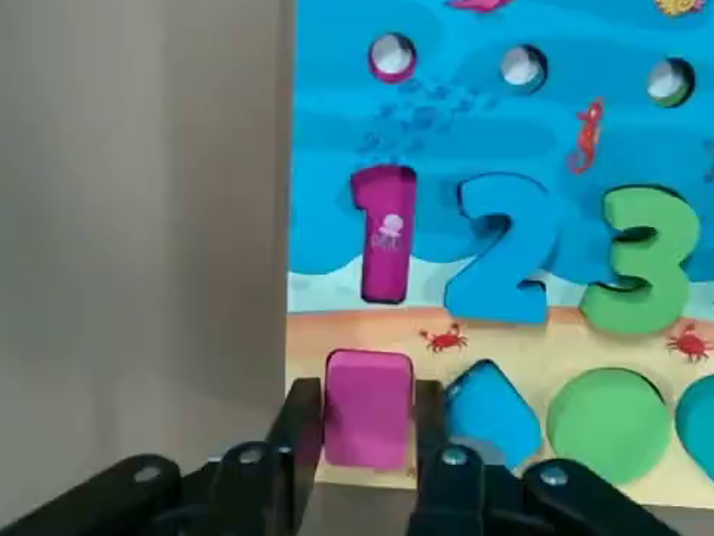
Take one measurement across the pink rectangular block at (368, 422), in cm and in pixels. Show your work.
Physical size ≈ 3.3 cm
Endpoints: (368, 351), (368, 468)
Apparent size = 468 − 351 = 117 px
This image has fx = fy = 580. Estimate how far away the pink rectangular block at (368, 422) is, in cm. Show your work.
Distance from the camera = focal length × physical size / apparent size = 580 × 3.3 / 117 = 16.4 cm
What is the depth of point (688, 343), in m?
0.171
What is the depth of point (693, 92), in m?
0.153
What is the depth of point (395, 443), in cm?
15.6
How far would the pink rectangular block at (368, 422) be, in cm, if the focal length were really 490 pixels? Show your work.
Distance from the camera = focal length × physical size / apparent size = 490 × 3.3 / 117 = 13.8 cm
